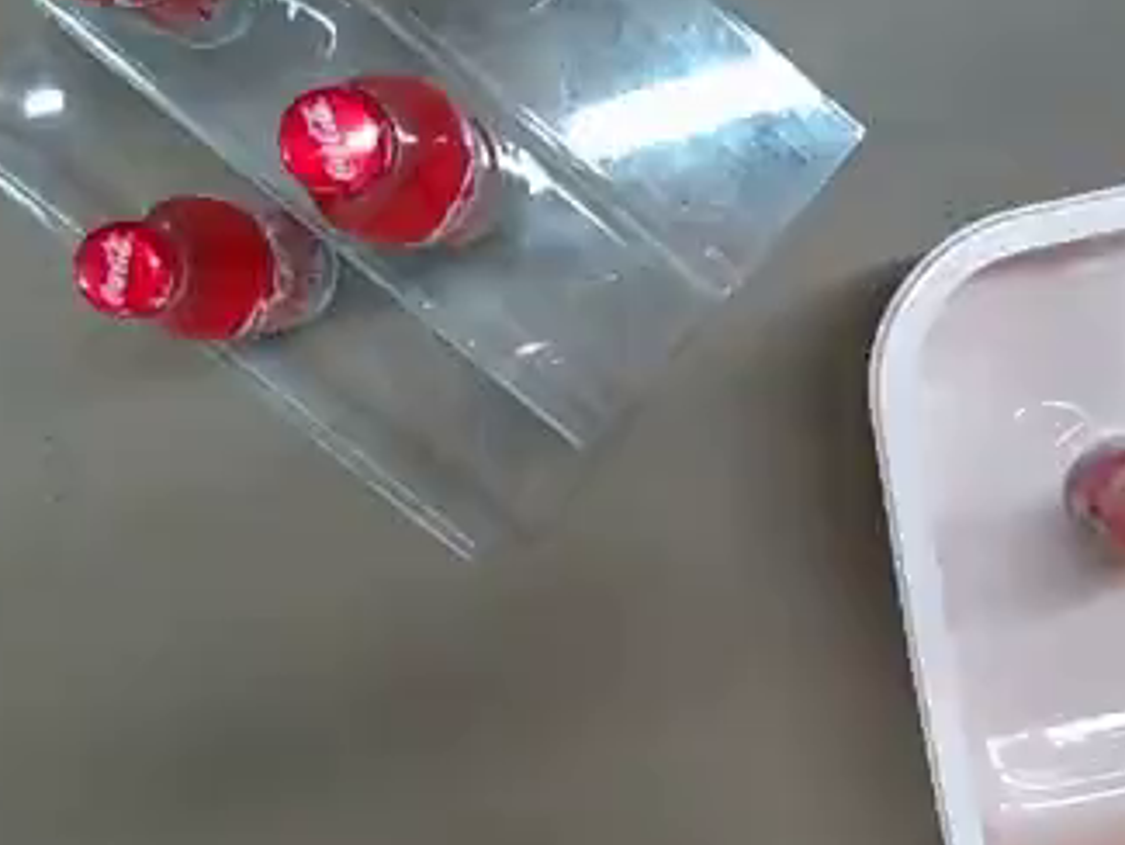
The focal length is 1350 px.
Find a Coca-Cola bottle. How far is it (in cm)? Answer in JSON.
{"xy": [396, 167], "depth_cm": 33.7}
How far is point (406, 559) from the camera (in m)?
0.63
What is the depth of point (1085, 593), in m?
0.63
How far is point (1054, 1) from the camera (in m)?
0.58
